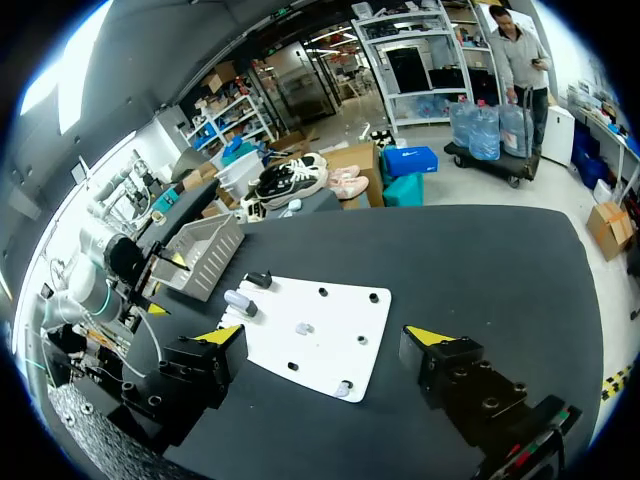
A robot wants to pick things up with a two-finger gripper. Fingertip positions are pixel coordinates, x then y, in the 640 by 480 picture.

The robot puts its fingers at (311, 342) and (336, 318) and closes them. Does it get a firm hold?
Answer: No

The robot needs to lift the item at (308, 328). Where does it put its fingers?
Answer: [[293, 341], [318, 319]]

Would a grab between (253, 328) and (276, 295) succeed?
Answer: No

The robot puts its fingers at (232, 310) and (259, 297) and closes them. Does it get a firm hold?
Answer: Yes

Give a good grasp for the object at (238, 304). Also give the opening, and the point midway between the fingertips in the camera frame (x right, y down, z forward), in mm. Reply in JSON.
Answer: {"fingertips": [[237, 317], [250, 295]], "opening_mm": 47, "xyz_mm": [-138, 96, 338]}

